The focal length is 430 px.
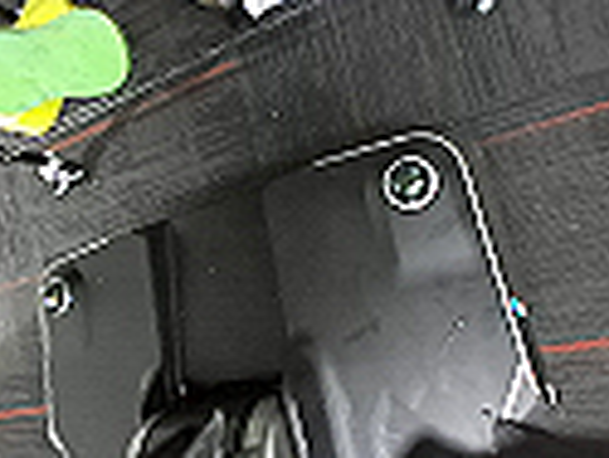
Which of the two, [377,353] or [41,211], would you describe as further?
[41,211]

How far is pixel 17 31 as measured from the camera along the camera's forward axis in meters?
0.569

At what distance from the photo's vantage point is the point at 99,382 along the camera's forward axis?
0.590 m

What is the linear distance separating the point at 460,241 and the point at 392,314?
0.101 metres

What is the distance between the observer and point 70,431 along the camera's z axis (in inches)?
23.80

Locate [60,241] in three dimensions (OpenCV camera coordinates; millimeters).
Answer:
(-588, 29, 1005)

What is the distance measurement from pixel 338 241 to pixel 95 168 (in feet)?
2.391

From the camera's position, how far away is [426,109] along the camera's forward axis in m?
0.710

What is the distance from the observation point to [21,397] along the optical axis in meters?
1.061

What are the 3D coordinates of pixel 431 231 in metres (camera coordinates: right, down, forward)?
(0.129, 0.003, 0.437)

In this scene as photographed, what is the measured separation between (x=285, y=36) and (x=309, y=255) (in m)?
0.499

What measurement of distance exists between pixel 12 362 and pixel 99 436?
0.686m

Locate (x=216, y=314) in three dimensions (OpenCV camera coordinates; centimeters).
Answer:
(-11.7, 11.4, 56.5)

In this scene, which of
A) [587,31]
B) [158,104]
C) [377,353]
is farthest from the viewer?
[158,104]

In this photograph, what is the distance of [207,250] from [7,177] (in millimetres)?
807

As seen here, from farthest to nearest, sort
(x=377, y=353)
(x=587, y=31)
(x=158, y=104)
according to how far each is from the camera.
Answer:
(x=158, y=104) > (x=587, y=31) > (x=377, y=353)

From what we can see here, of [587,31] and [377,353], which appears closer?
[377,353]

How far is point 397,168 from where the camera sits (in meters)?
0.445

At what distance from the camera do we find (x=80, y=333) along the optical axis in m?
0.615

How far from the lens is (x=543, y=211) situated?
0.653 m

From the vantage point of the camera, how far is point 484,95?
678 mm

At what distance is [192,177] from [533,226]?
62.7 centimetres

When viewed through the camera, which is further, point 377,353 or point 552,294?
point 552,294
